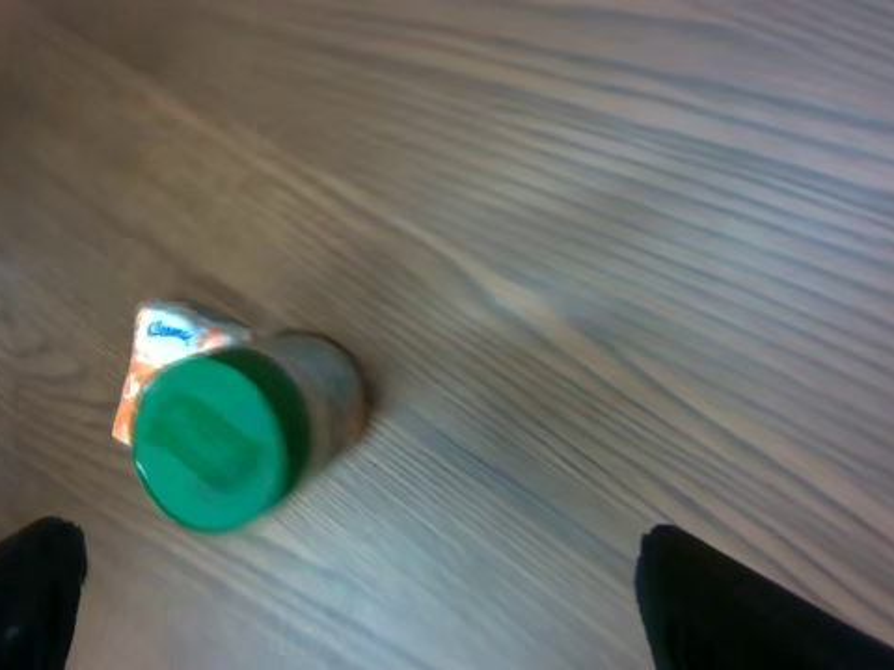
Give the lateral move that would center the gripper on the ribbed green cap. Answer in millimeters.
53 mm to the left

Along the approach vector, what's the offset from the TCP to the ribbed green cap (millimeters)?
105 mm

